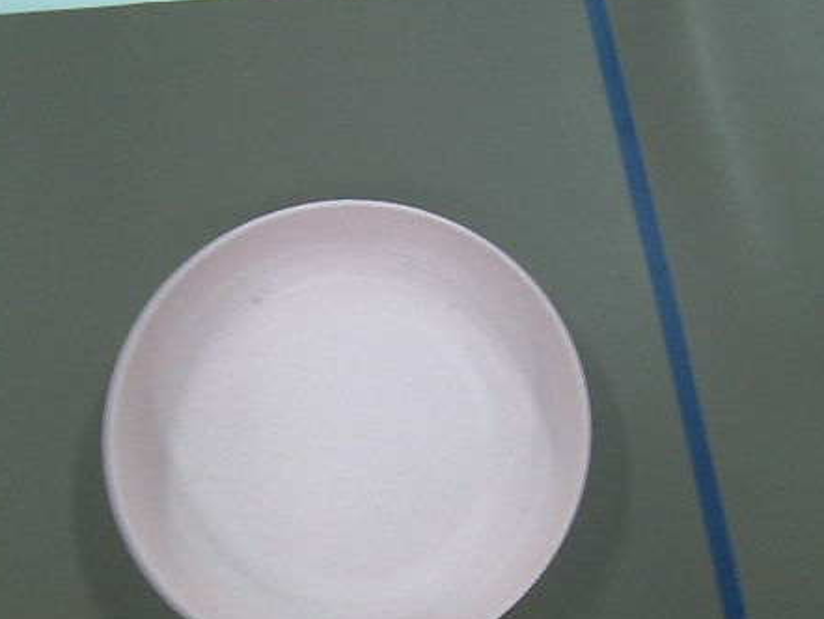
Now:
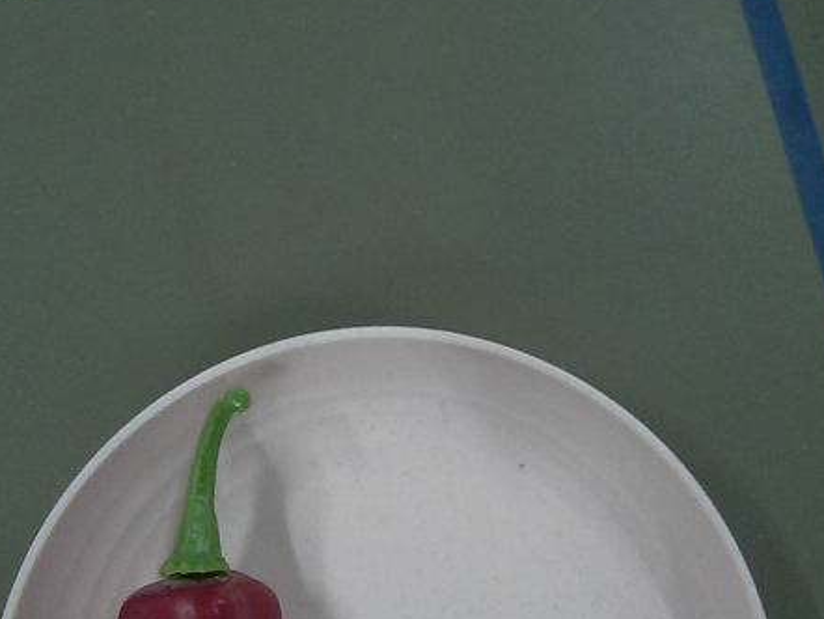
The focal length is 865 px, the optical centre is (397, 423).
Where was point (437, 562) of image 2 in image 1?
[395, 356]
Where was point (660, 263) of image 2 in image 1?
[543, 205]
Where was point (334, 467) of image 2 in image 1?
[337, 293]
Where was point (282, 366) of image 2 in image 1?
[315, 221]
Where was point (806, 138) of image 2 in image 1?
[632, 149]
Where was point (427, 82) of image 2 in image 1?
[414, 87]
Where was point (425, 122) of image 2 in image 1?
[411, 108]
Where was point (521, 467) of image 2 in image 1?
[451, 305]
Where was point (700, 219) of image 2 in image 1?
[568, 184]
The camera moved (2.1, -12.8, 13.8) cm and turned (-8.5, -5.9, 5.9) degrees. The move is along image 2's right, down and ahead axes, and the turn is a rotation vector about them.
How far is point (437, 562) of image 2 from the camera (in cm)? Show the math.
Match in image 1: (395, 356)
Lens distortion: small
With the camera's turn undone = (395, 356) rotated by (8.5, 5.9, -5.9) degrees = (472, 220)
Disparity in y = 220 - 562 = -342 px
Pixels from centre = 220 - 423 = -203 px
Depth = (focal length * move down - pixels from centre * move ahead) / disparity = (865 * (-12.8) - (-203) * 13.8) / (-342) = (-11072 - (-2801.4)) / (-342) = -8270.6 / (-342) = 24.2 cm
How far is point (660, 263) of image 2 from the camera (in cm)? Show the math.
Match in image 1: (543, 205)
Lens distortion: small
With the camera's turn undone = (543, 205) rotated by (8.5, 5.9, -5.9) degrees = (615, 35)
Disparity in y = 35 - 263 = -228 px
Pixels from centre = 35 - 423 = -388 px
Depth = (focal length * move down - pixels from centre * move ahead) / disparity = (865 * (-12.8) - (-388) * 13.8) / (-228) = (-11072 - (-5354.4)) / (-228) = -5717.6 / (-228) = 25.1 cm
